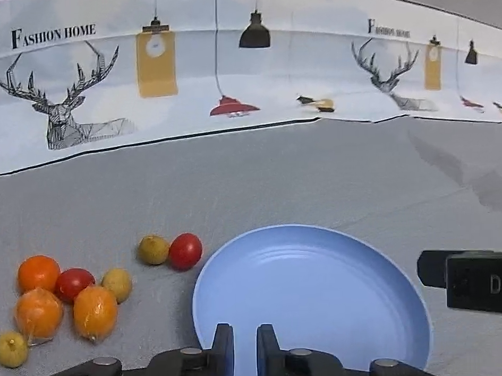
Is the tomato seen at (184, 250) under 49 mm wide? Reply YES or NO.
YES
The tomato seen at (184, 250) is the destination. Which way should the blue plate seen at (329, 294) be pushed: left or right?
left
